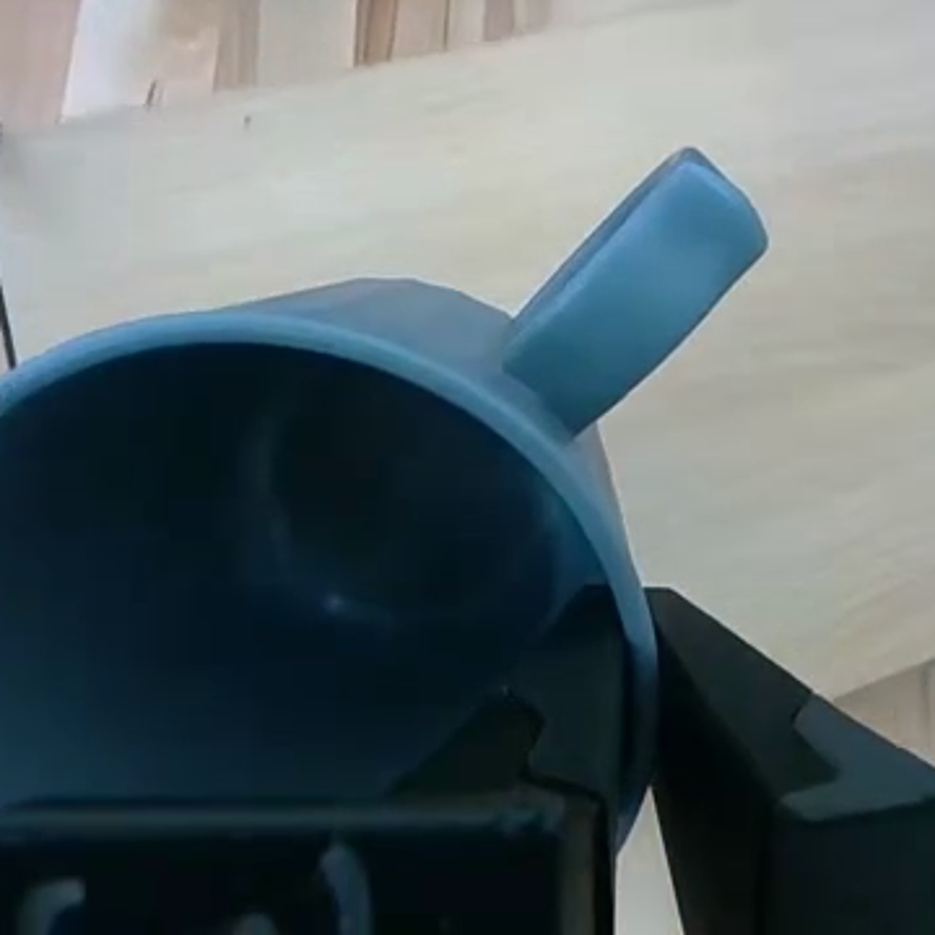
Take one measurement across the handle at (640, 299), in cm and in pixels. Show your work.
Physical size ≈ 1.5 cm
Endpoints: (585, 244), (682, 341)
Size in the image = sqrt((682 - 585)^2 + (341 - 244)^2) = 137 px
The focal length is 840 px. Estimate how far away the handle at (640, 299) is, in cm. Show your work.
Distance from the camera = focal length * physical size / size in the image = 840 * 1.5 / 137 = 9.2 cm
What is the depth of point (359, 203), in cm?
21.6
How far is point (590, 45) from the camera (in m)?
0.240
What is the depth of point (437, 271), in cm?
21.4
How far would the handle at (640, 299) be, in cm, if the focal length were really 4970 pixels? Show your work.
Distance from the camera = focal length * physical size / size in the image = 4970 * 1.5 / 137 = 54.4 cm
